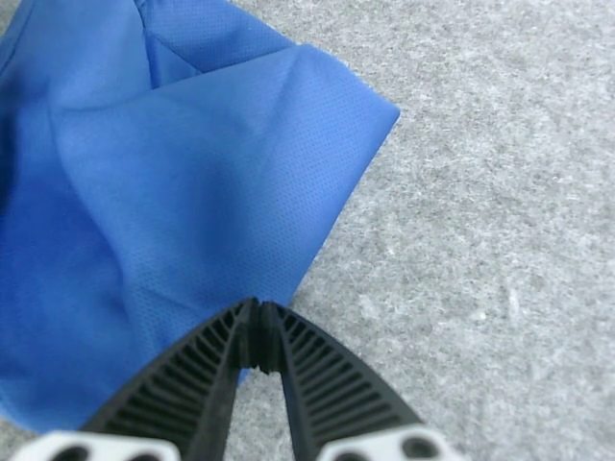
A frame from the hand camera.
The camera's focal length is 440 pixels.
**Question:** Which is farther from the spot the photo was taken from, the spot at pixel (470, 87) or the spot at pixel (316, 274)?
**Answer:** the spot at pixel (470, 87)

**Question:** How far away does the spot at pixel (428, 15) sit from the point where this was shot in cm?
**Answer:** ~21.9cm

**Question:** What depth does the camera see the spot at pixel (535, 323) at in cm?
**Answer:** ~16.4cm

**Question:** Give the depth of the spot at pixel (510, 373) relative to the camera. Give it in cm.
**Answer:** ~15.8cm

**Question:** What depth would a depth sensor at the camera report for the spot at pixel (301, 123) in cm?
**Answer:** ~15.5cm

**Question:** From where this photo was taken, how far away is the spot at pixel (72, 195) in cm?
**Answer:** ~16.5cm

